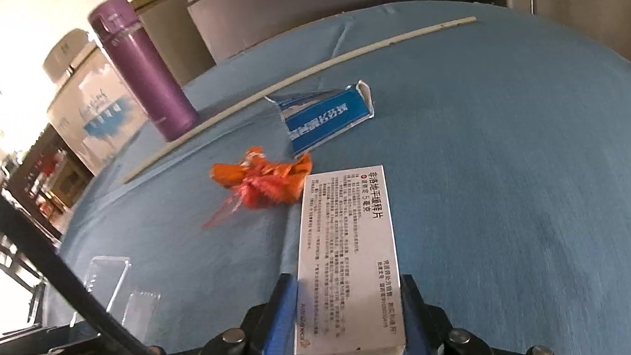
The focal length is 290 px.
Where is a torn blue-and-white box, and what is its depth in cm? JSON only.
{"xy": [326, 118], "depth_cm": 23.2}
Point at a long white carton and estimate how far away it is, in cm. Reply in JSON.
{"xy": [347, 259], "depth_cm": 12.7}
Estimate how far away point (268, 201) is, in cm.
20.5
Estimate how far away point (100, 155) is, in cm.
114.1
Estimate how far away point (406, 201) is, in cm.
17.4
